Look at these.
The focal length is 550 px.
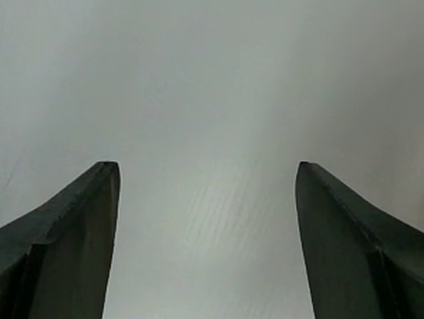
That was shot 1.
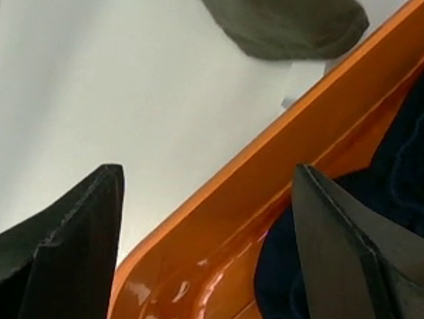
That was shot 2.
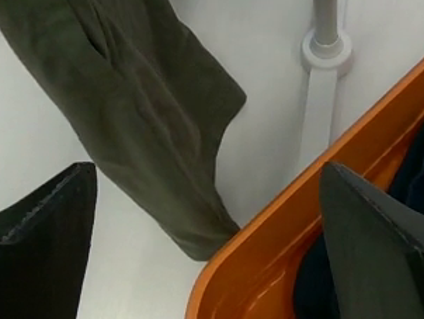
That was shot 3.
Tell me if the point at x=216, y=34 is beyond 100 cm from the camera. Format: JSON {"answer": false}
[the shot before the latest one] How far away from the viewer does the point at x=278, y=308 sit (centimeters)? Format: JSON {"answer_cm": 39.5}
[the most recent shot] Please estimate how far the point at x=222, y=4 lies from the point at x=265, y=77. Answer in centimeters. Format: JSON {"answer_cm": 11.9}
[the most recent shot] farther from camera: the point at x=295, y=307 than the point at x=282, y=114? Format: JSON {"answer": false}
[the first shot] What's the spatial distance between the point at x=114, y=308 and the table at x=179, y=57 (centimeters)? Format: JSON {"answer_cm": 20.5}
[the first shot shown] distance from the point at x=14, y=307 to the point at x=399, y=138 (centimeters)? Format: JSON {"answer_cm": 35.5}
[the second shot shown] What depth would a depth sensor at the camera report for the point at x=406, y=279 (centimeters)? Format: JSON {"answer_cm": 7.4}
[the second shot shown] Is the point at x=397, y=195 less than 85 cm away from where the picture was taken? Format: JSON {"answer": true}
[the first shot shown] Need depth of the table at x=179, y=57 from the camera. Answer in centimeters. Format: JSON {"answer_cm": 45.1}
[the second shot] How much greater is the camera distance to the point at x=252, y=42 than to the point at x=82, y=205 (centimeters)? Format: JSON {"answer_cm": 34.8}
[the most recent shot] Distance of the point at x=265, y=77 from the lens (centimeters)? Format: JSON {"answer_cm": 62.1}
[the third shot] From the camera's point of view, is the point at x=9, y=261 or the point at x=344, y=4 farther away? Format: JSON {"answer": "point at x=344, y=4"}
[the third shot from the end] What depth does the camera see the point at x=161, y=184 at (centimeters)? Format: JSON {"answer_cm": 44.0}
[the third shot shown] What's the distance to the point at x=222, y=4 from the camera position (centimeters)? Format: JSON {"answer_cm": 66.7}
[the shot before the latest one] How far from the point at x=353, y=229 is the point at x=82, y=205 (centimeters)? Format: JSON {"answer_cm": 5.3}
